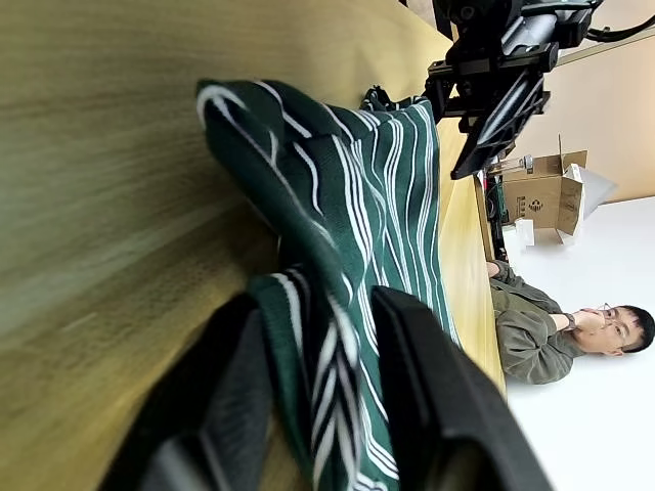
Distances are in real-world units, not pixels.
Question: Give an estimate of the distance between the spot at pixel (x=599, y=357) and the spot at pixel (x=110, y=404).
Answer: Roughly 135.2 cm.

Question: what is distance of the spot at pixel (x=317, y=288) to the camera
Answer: The camera is 8.7 cm from the spot at pixel (x=317, y=288).

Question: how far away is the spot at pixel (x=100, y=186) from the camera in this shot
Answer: Around 6.7 cm.

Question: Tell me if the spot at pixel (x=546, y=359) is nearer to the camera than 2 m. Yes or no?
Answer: Yes

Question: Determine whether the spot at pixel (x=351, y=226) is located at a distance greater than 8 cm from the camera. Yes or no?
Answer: Yes

